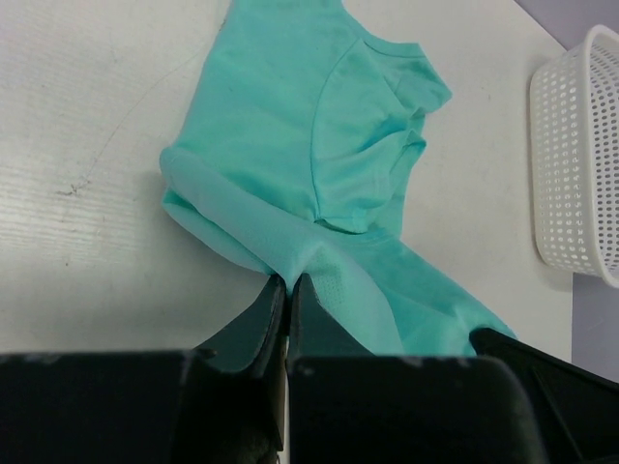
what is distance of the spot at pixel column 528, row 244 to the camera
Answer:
~54.2 centimeters
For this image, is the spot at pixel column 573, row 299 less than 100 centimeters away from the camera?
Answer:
yes
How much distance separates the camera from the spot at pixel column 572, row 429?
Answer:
~19.2 centimeters
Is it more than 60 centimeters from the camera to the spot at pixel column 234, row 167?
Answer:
no
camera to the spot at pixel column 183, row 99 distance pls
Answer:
~27.9 centimeters
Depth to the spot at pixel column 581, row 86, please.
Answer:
~48.2 centimeters
